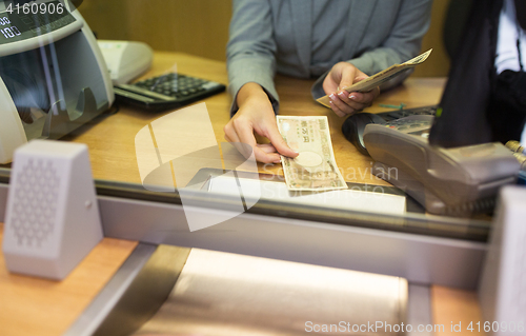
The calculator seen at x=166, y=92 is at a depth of 73.4 centimeters.
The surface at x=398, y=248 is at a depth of 47.4 centimeters.
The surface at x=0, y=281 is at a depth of 48.4 centimeters.
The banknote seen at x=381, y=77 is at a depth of 55.1 centimeters.
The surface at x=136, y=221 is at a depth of 52.4 centimeters.
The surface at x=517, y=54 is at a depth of 43.8 centimeters.
